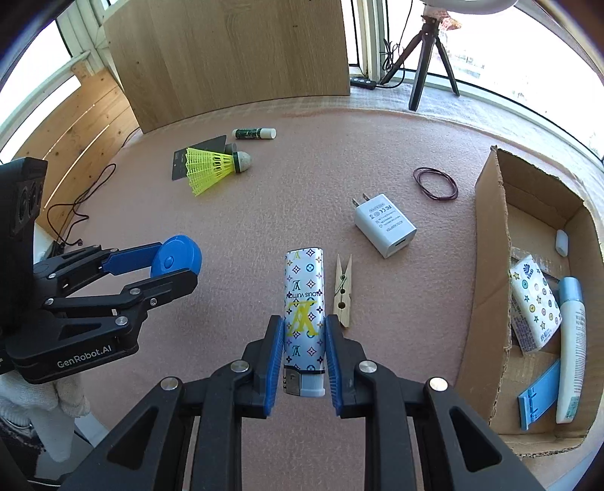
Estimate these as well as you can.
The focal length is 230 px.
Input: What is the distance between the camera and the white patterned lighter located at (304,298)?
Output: 11.9 cm
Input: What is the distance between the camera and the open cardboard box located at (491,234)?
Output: 14.3 cm
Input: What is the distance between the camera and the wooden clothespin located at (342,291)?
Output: 17.6 cm
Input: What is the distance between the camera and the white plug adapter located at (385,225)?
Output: 18.0 cm
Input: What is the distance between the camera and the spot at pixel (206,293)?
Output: 20.6 cm
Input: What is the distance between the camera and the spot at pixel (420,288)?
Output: 17.5 cm
